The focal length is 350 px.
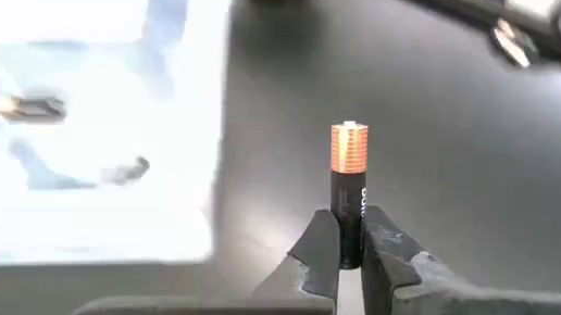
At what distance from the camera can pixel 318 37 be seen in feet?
1.234

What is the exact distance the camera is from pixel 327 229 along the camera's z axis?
0.088m

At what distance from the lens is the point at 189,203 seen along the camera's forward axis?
0.279 meters

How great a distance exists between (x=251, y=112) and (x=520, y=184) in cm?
24.3

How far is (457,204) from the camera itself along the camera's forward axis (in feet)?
0.929

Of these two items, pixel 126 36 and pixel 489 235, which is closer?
pixel 489 235

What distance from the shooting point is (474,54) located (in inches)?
14.37

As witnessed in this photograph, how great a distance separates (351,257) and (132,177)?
24.9 centimetres

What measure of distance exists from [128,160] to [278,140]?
4.93 inches

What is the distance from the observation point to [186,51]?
1.193 feet

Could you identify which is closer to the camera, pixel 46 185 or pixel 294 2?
pixel 46 185

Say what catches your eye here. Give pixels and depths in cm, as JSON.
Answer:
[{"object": "dark battery", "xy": [349, 186], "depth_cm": 9.7}]

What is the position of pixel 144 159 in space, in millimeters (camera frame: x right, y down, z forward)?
(-112, 2, 299)

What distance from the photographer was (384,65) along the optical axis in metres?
0.357

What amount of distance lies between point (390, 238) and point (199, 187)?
222 millimetres

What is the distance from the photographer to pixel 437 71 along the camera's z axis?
13.94 inches

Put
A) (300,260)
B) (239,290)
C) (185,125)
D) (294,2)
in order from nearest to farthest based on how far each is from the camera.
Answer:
1. (300,260)
2. (239,290)
3. (185,125)
4. (294,2)

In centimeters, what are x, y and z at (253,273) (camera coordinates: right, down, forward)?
(-1.9, 8.4, 25.7)
